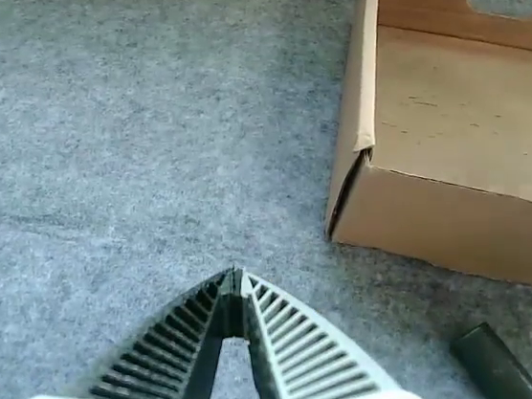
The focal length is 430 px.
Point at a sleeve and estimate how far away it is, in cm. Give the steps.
Pixel: (498, 372)
Edge pixels: (478, 388), (515, 357)
Apparent span = √((515 - 478)² + (388 - 357)²) = 48 px
Actual span ≈ 1.8 cm
Depth = focal length · actual span / apparent span = 430 · 1.8 / 48 = 16.1 cm
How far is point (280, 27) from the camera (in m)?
0.276
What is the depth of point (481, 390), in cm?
16.7
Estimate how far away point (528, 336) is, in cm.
17.9
